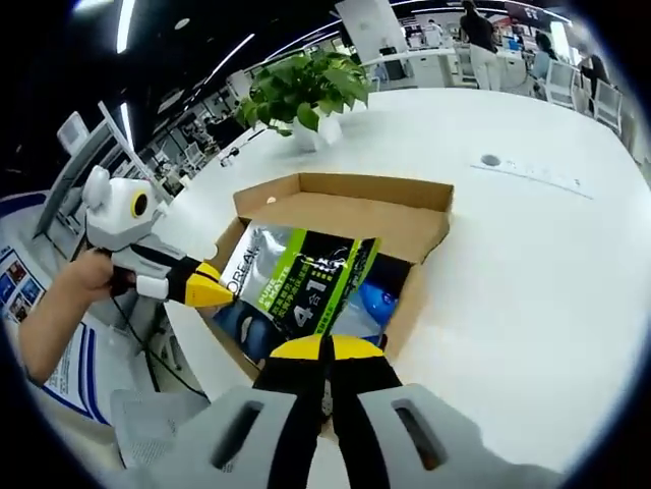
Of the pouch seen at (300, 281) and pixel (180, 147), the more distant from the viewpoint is pixel (180, 147).
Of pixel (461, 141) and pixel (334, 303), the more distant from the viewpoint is pixel (461, 141).
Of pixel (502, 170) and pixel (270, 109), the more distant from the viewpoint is pixel (270, 109).
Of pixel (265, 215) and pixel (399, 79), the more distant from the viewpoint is pixel (399, 79).
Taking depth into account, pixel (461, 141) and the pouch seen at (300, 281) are 45.7 cm apart.
